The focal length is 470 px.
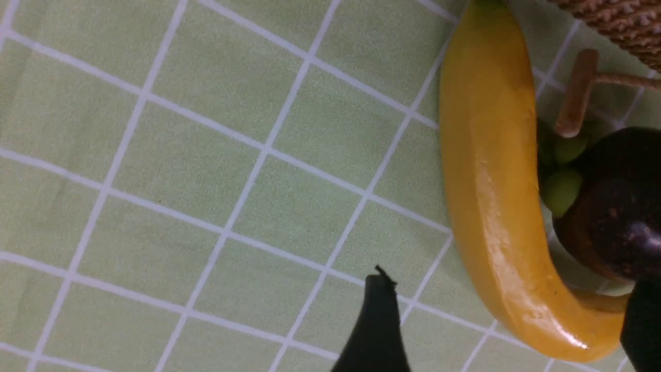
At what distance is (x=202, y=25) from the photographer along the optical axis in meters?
0.16

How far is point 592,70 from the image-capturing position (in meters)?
0.17

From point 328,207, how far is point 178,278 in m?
0.07

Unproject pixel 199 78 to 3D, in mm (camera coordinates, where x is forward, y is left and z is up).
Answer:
(169, 48, 41)

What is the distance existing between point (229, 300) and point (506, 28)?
0.497ft

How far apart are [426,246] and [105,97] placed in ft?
0.47

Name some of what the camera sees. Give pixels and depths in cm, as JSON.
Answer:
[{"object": "banana", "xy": [490, 206], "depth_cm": 17.4}]

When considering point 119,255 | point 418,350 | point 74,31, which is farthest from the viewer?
point 418,350

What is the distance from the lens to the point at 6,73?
0.16 meters

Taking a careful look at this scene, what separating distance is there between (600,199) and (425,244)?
7.2 centimetres

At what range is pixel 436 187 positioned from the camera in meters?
0.20

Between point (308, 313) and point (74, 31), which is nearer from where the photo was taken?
point (74, 31)

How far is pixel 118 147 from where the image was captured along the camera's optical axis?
0.17 meters

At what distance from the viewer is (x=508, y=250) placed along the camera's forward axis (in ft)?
0.58

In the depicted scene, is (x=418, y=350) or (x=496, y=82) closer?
(x=496, y=82)

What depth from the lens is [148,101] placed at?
0.17 meters

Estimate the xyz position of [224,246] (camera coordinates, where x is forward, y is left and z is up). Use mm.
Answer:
(191, 45, -23)

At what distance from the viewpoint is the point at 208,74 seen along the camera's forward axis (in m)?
0.17
